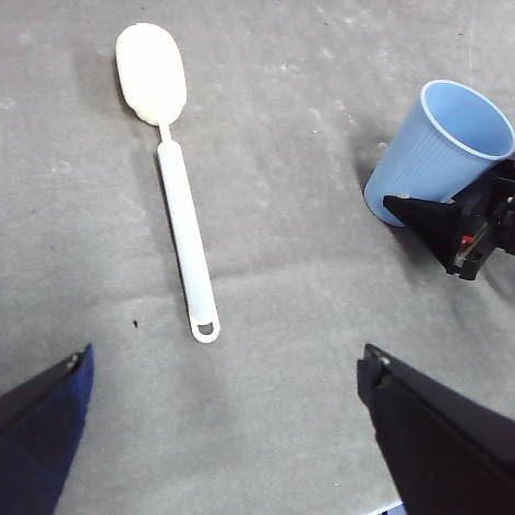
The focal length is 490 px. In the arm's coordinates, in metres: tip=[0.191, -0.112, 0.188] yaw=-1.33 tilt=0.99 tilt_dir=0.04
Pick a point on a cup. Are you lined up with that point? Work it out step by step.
Cup: at (411, 166)
Where the gripper would land if it went straight down: (134, 489)
Error right in the picture ≈ 0.189 m
Error up in the picture ≈ 0.238 m
Picture right, in the arm's axes = (cos(yaw), sin(yaw)) = (cos(-1.33), sin(-1.33)) = (0.238, -0.971)
Picture up, in the arm's axes = (-sin(yaw), cos(yaw)) = (0.971, 0.238)
Move = error right × picture right + error up × picture up = 0.189 × (0.238, -0.971) + 0.238 × (0.971, 0.238) = (0.276, -0.127) m
Target = tip + move = (0.191, -0.112) + (0.276, -0.127) = (0.467, -0.239) m
Length of the move = √(0.276² + (-0.127)²) = 0.304 m
Lined up (within 0.02 m)? 0.304 ≥ 0.02, so no
